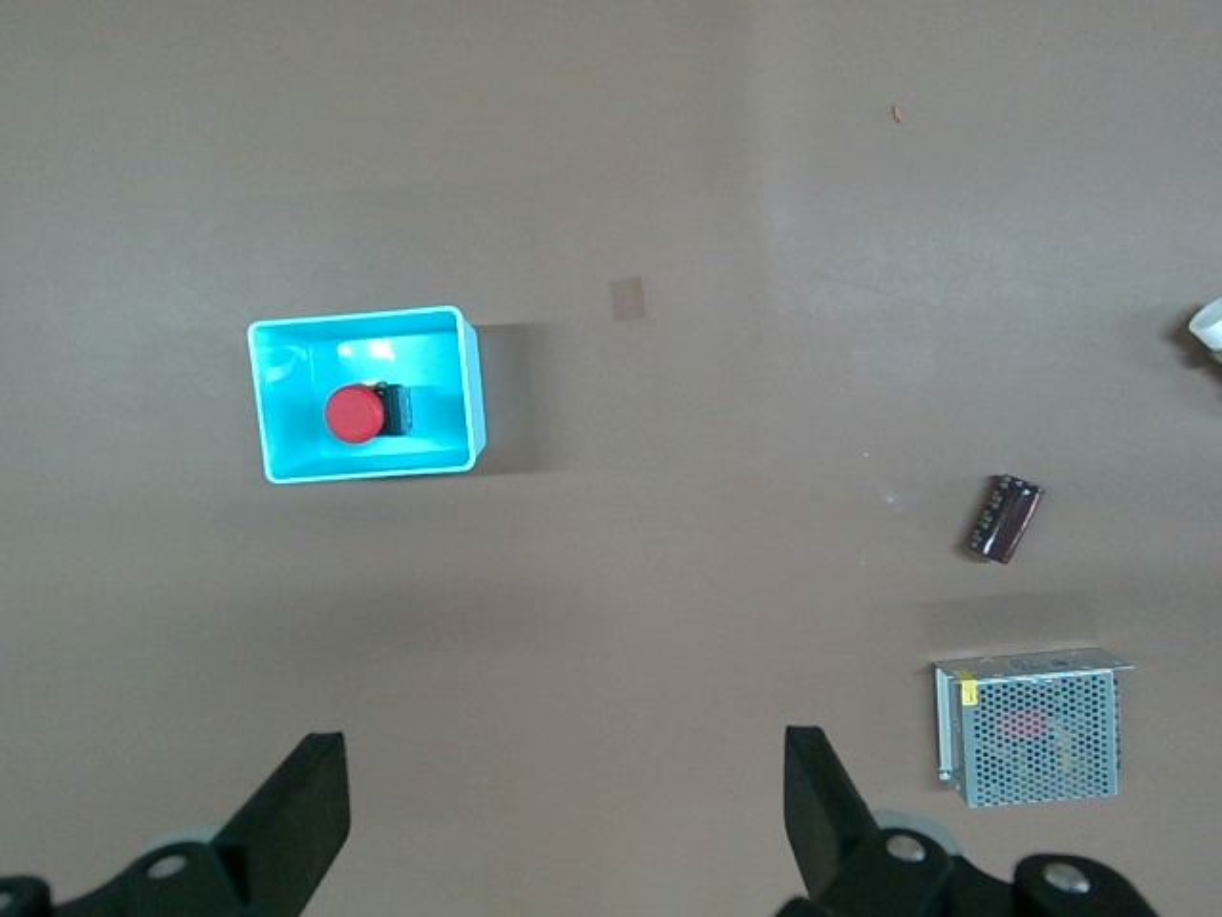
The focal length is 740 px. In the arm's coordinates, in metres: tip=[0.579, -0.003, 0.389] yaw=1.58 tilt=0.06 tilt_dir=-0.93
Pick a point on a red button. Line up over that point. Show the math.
Red button: pixel (354, 409)
Where the gripper would land: (629, 484)
Error right in the image ~ -0.174 m
Error up in the image ~ 0.064 m
Image right, in the arm's axes = (cos(yaw), sin(yaw)) = (cos(1.58), sin(1.58)) = (-0.009, 1.000)
Image up, in the arm's axes = (-sin(yaw), cos(yaw)) = (-1.000, -0.009)
Move = error right * image right + error up * image up = -0.174 * (-0.009, 1.000) + 0.064 * (-1.000, -0.009) = (-0.062, -0.175) m
Goal = tip + move = (0.579, -0.003) + (-0.062, -0.175) = (0.517, -0.178) m
Distance to move = sqrt((-0.062)**2 + (-0.175)**2) = 0.186 m
Lined up already (within 0.02 m)? 0.186 >= 0.02, so no
